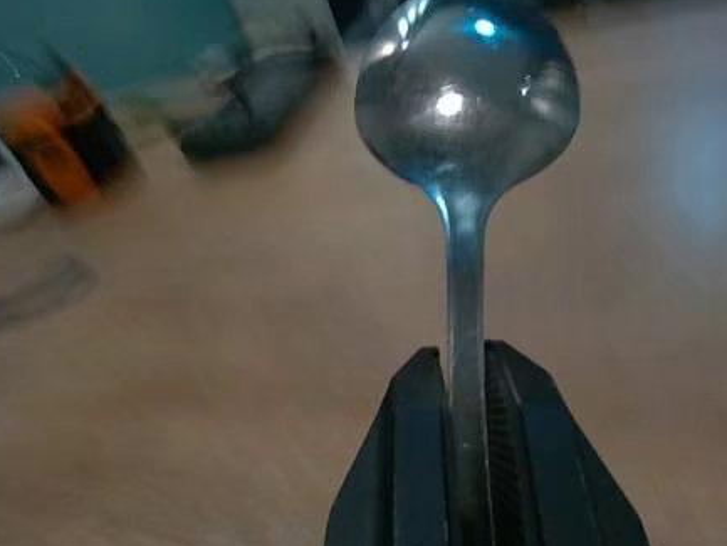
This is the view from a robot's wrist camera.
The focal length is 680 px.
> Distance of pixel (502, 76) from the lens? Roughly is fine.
Approximately 13 centimetres
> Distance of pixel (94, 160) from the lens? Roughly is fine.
Approximately 59 centimetres
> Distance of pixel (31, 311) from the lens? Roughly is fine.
Approximately 44 centimetres
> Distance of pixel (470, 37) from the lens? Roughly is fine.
Approximately 13 centimetres
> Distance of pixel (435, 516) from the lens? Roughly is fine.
Approximately 7 centimetres
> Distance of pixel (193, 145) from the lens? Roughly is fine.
Approximately 55 centimetres
